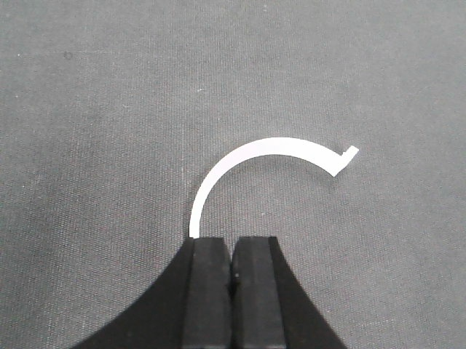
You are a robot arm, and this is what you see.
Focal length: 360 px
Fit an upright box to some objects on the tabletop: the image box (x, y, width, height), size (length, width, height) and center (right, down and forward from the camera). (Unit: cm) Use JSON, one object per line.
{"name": "white curved strip", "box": [189, 137, 169, 101], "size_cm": [16.9, 5.6, 1.6], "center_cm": [3.1, -0.4, 32.5]}

